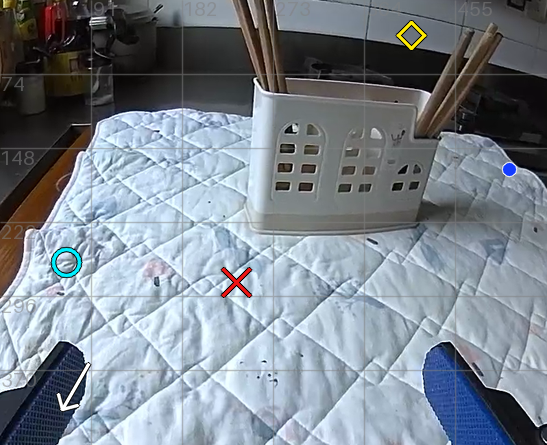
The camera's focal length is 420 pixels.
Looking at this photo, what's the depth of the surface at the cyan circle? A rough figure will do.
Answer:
~35cm
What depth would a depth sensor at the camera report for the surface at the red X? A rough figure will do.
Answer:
~35cm
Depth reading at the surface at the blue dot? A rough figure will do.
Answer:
~66cm
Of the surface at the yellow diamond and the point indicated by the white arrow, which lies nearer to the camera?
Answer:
the point indicated by the white arrow
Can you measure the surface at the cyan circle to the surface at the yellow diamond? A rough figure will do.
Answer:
~121cm
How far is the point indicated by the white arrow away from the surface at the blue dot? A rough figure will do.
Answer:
~75cm
